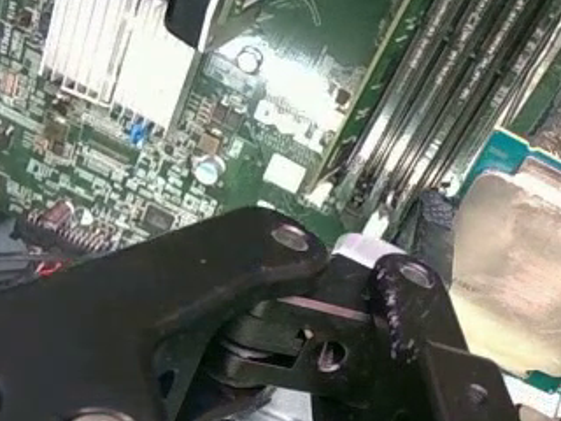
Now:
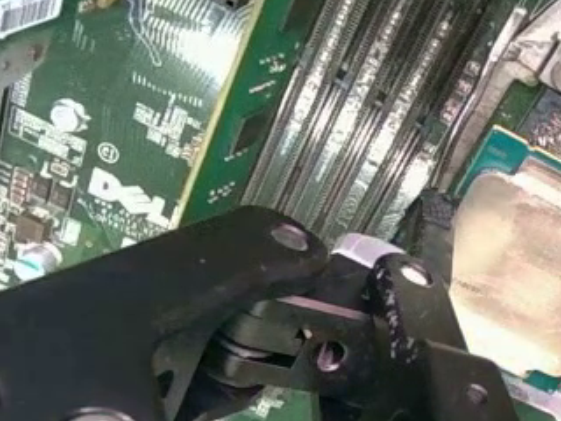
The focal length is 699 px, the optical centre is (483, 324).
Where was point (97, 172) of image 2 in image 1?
[262, 103]
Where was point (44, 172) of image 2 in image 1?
[224, 102]
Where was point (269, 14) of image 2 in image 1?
out of view
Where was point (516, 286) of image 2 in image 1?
moved
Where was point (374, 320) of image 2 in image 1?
on the gripper
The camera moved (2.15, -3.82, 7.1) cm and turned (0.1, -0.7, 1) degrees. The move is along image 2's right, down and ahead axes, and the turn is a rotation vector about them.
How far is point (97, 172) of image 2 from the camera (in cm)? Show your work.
Match in image 1: (262, 103)
Lens distortion: small
Corrected for the turn = (262, 103) rotated by (-0.1, 0.7, -1) degrees = (268, 109)
Parallax in x = 268 - 97 = 171 px
Pixels from centre = 268 - 483 = -215 px
Depth = (focal length * move right - pixels from centre * move ahead) / parallax = (699 * 2.15 - (-215) * 7.1) / 171 = (1502.85 - (-1526.5)) / 171 = 3029.35 / 171 = 17.7 cm
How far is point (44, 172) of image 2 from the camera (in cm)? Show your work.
Match in image 1: (224, 102)
Lens distortion: too large to triangulate
Estimated depth ~ 17.5 cm
